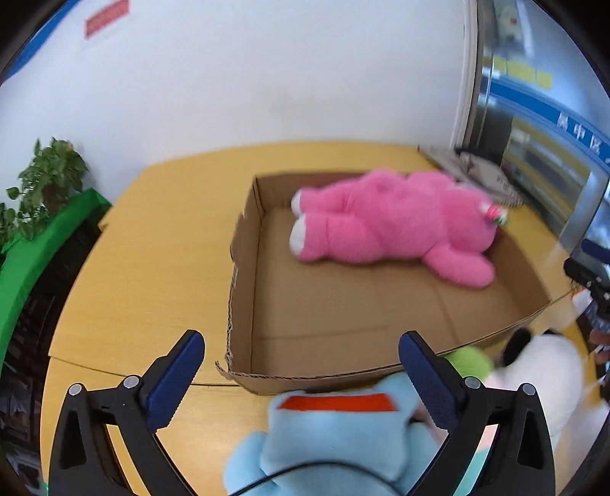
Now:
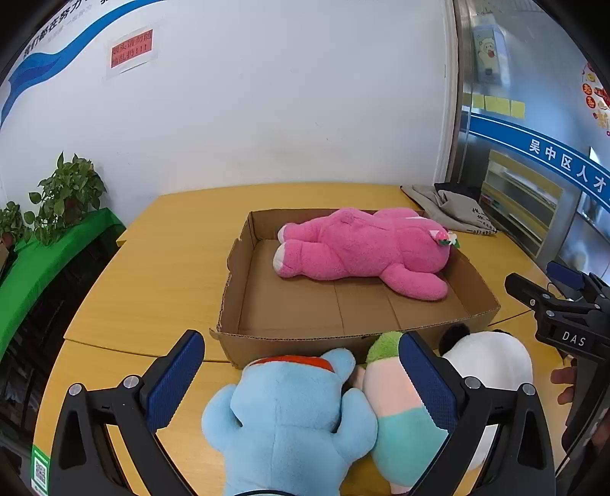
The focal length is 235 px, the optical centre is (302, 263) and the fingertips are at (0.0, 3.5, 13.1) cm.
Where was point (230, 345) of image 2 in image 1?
[249, 382]
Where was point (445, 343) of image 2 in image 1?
[509, 354]
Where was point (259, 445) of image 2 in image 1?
out of view
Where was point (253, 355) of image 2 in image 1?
[281, 387]
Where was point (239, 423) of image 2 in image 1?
[273, 483]
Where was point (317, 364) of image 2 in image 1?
[374, 407]
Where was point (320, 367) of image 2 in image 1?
[379, 411]
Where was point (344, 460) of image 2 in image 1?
out of view
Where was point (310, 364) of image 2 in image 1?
[365, 410]
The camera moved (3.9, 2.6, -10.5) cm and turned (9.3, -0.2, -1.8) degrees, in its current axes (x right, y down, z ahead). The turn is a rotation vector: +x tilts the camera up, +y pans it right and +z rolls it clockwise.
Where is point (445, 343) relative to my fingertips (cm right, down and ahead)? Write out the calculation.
Same point in image 1: (509, 354)
Lens distortion: too large to triangulate
Depth by eye ≈ 26.9 cm
Right of the camera ≈ 20.0 cm
Down from the camera ≈ 11.2 cm
From the fingertips = (right, down, depth) - fingertips = (20.0, 11.2, 26.9) - (0.0, 3.5, 13.1) = (20.0, 7.7, 13.8) cm
Between the fingers? no
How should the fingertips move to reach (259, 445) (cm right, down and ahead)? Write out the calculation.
Same point in image 1: out of view, so can't triangulate
Depth by eye ≈ 15.6 cm
Right of the camera ≈ -3.7 cm
Down from the camera ≈ 15.8 cm
From the fingertips = (right, down, depth) - fingertips = (-3.7, 15.8, 15.6) - (0.0, 3.5, 13.1) = (-3.7, 12.3, 2.5) cm
Between the fingers? no
